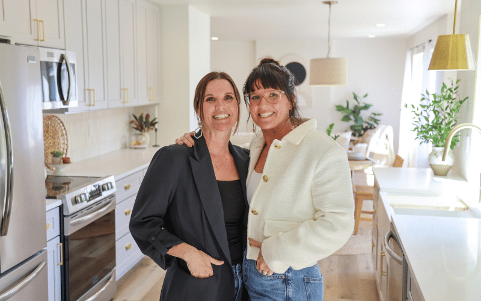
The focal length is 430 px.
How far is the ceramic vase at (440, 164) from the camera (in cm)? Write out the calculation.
Edges: (441, 147), (441, 176)
True size ≈ 23.2 cm
Size in the image = 176 - 147 = 29 px
Depth = focal length · true size / size in the image = 430 · 23.2 / 29 = 344.0 cm
